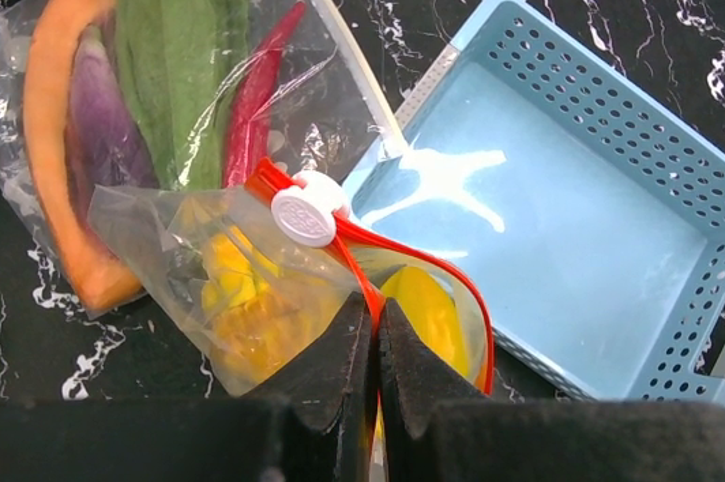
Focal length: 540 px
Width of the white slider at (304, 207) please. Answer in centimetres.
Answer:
approx. 1.7 cm
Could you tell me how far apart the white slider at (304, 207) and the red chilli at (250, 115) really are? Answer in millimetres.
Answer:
approx. 283 mm
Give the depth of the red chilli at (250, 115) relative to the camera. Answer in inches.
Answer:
approx. 14.8 in
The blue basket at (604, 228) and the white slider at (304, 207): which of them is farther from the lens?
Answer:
the blue basket
